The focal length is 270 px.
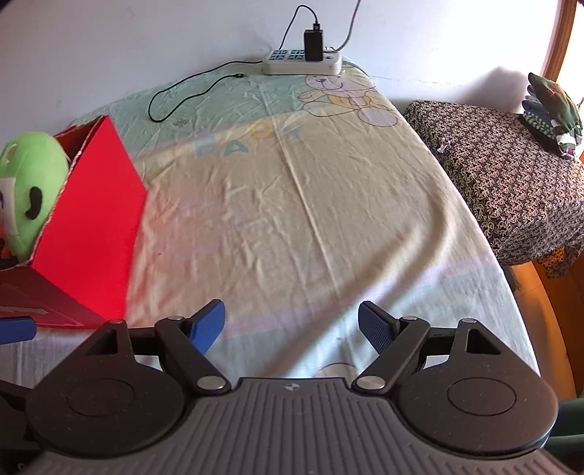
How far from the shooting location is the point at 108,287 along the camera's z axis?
8.34 inches

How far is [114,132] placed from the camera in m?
0.237

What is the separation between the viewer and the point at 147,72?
0.512 metres

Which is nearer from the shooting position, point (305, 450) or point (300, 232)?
point (305, 450)

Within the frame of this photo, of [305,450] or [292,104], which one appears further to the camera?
[292,104]

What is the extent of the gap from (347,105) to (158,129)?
13.10 inches

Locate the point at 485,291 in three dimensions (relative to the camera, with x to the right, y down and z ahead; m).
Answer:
(0.196, 0.056, 0.224)

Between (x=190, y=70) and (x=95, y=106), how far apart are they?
0.947ft

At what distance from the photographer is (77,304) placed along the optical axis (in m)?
0.168

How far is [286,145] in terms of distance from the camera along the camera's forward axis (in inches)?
14.19

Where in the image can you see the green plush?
(29, 183)

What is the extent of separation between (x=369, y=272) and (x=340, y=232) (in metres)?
0.051

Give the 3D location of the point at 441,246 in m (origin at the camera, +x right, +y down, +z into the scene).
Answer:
(0.157, 0.010, 0.258)

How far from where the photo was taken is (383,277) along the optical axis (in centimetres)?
24.3

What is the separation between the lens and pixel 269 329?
0.221 meters

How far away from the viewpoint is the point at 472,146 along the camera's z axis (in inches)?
21.70

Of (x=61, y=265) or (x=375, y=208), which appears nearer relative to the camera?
(x=61, y=265)

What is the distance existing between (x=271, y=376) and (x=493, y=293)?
0.232 metres
